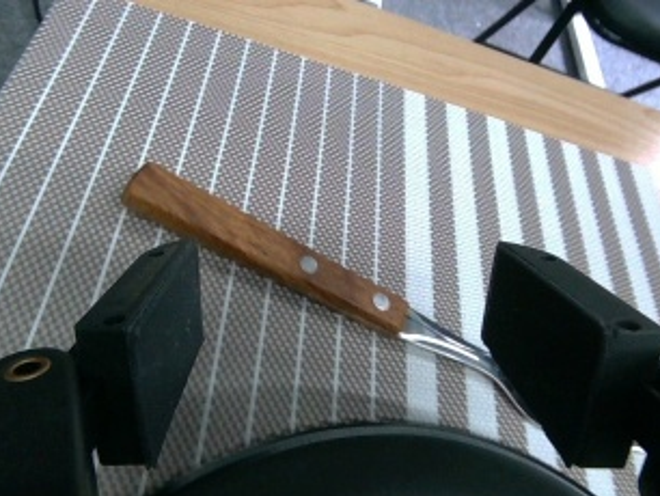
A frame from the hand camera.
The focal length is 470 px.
As far as I can tell, the brown riveted wooden handle is 14.9cm from the camera.
As far as I can tell, the black plate is 11.2cm from the camera.
As far as I can tell, the placemat is 19.5cm from the camera.
To grasp the brown riveted wooden handle, the gripper must open about 1.5cm.
Tip to tip, the brown riveted wooden handle measures about 9.8cm.
